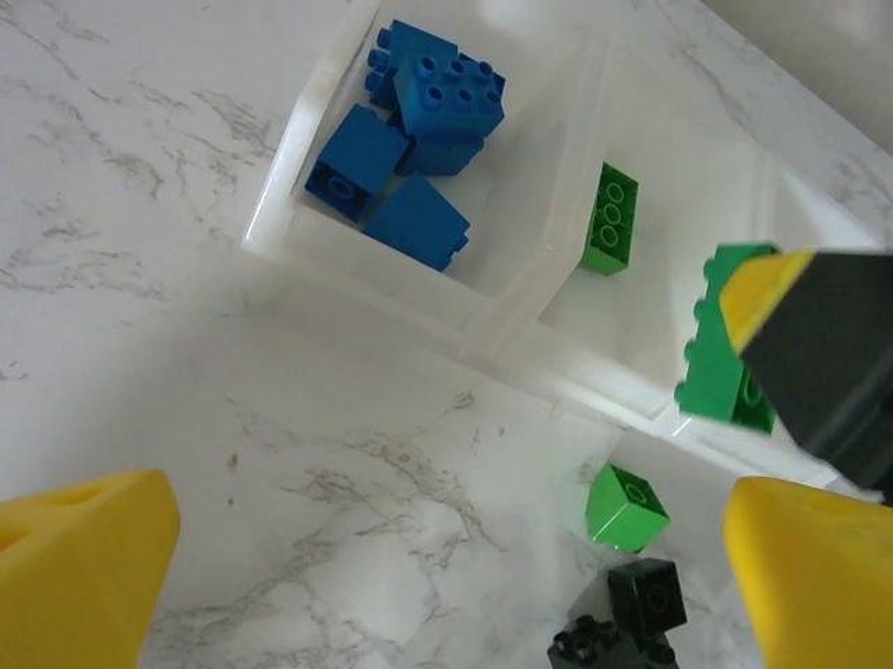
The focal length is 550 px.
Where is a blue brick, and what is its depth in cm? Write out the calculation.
Location: (357, 160)
Edge pixels: (328, 204), (385, 123)
Span in the image = √((385 - 328)² + (204 - 123)²) = 99 px
Actual span ≈ 4.9 cm
Distance from the camera = focal length · actual span / span in the image = 550 · 4.9 / 99 = 27.2 cm
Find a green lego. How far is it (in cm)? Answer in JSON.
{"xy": [624, 512], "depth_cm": 28.2}
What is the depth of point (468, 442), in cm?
28.4
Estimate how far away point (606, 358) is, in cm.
27.5
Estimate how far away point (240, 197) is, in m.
0.262
